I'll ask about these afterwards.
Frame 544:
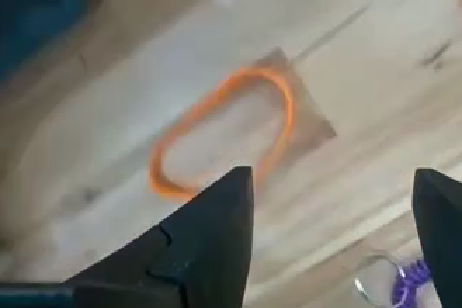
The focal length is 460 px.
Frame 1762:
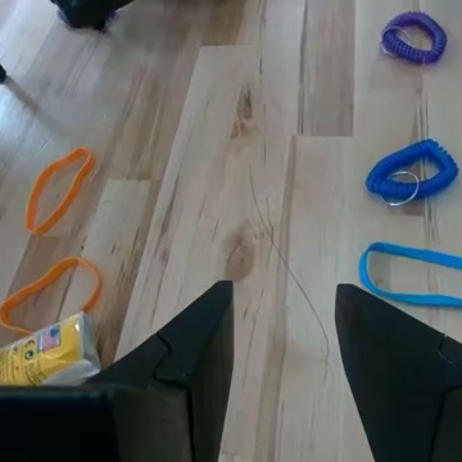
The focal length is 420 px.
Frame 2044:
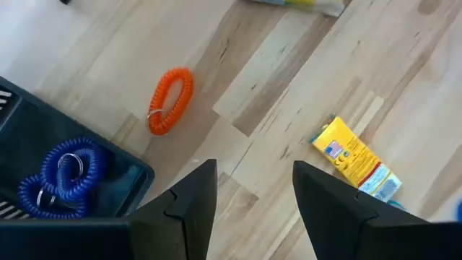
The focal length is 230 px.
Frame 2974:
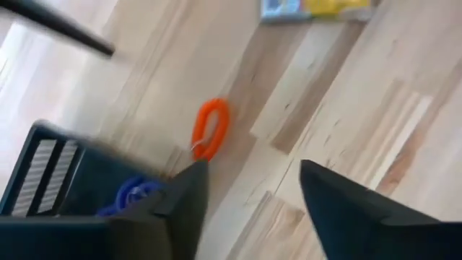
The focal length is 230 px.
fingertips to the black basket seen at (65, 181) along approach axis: 0.108 meters
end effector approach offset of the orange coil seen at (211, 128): 0.120 meters
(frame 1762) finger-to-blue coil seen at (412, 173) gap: 0.193 meters
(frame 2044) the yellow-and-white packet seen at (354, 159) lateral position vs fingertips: 0.104 meters to the right
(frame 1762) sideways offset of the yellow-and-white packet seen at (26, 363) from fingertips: 0.130 meters to the left
